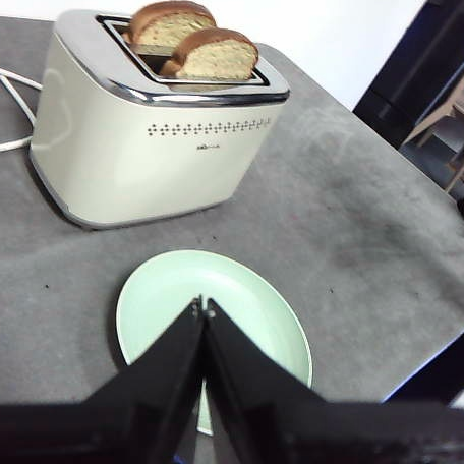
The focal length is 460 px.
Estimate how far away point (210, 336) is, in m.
0.106
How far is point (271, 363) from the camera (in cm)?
9.2
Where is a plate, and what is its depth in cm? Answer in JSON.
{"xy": [156, 293], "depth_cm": 46.3}
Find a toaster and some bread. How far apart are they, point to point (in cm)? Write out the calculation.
Toaster: pixel (132, 146), depth ≈ 41.9 cm
Bread: pixel (212, 52), depth ≈ 42.8 cm
Difference in the image plane ≈ 11.4 cm
Depth difference = 42.8 − 41.9 = 0.9 cm
Distance = √(difference in the image plane² + depth difference²) = √(11.4² + 0.9²) = 11.4 cm
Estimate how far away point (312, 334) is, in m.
0.518
